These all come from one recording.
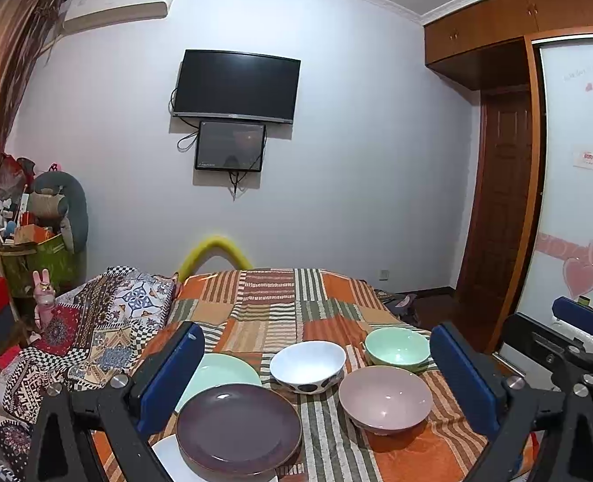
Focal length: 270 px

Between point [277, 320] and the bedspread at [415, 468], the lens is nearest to the bedspread at [415, 468].
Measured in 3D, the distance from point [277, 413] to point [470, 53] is 219 centimeters.
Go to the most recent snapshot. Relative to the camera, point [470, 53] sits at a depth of 125 centimeters.
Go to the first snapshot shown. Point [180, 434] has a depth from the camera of 30 centimeters.
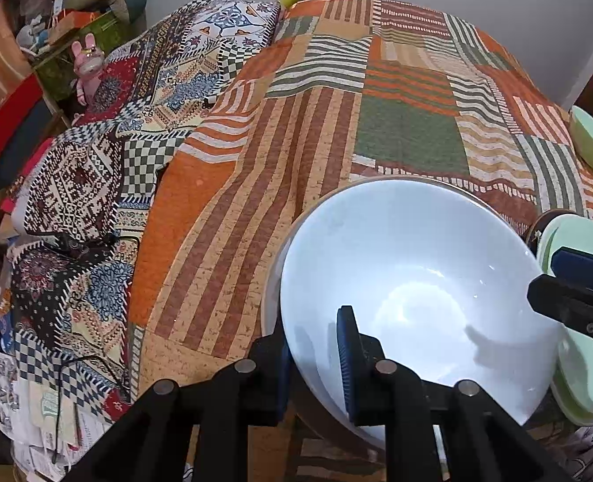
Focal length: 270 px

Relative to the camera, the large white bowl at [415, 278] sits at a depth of 14 centimeters.
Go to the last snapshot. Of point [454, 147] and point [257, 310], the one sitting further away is point [454, 147].
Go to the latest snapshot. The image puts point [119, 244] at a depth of 36 centimeters.
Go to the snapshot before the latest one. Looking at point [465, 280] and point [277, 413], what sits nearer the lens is point [277, 413].
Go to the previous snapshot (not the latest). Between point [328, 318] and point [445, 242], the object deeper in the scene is point [445, 242].
